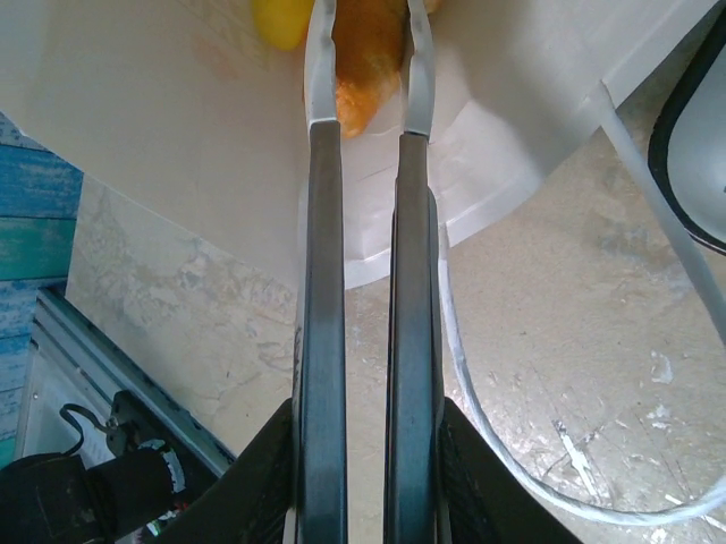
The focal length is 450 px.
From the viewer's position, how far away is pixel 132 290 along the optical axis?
1.442 ft

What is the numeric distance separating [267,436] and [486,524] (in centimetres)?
3.6

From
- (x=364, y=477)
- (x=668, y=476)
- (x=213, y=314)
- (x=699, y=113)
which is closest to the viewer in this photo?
(x=699, y=113)

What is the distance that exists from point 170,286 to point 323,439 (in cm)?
37.0

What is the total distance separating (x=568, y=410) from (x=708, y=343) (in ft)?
0.225

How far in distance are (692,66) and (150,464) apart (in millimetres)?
449

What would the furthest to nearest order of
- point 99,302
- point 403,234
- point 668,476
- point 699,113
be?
point 99,302
point 668,476
point 699,113
point 403,234

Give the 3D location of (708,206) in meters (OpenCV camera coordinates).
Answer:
(0.143, -0.026, 0.182)

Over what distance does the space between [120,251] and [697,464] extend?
18.91 inches

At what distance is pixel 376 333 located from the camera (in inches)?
11.22

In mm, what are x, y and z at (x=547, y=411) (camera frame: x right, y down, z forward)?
(95, 74, 229)

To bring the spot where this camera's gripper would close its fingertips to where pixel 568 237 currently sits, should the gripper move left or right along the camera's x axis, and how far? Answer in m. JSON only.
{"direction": "right", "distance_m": 0.101}

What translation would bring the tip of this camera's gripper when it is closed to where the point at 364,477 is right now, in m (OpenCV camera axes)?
(0.000, 0.106, 0.198)

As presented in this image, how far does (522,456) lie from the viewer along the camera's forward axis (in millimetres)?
237

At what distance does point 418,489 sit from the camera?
0.074 metres

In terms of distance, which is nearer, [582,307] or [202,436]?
[582,307]

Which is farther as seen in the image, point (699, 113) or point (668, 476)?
point (668, 476)

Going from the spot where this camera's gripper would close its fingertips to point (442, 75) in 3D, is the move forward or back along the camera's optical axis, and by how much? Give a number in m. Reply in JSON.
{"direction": "forward", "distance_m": 0.107}

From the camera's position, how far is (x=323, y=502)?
0.235 feet

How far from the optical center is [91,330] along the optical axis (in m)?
0.492

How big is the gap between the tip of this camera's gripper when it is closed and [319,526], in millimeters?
28

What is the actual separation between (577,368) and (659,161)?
10.3 centimetres

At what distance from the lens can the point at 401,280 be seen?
0.085 meters

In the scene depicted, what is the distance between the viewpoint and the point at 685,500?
198 millimetres

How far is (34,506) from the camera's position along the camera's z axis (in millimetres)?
298

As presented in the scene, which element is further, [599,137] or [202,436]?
[202,436]

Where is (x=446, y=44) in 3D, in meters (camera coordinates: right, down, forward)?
(0.038, -0.102, 0.201)
